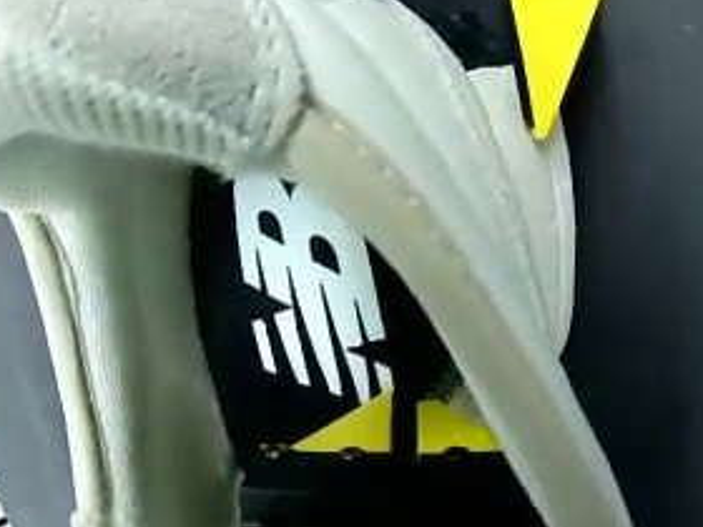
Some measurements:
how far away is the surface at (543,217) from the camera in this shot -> 10.1cm.
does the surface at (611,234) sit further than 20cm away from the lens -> Nope.
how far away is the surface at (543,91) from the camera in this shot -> 9.0cm.
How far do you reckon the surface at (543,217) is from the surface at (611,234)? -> 2.8cm.
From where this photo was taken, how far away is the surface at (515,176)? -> 9.8cm.
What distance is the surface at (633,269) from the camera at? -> 11.5cm.
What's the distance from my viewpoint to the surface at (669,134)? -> 10.5cm.
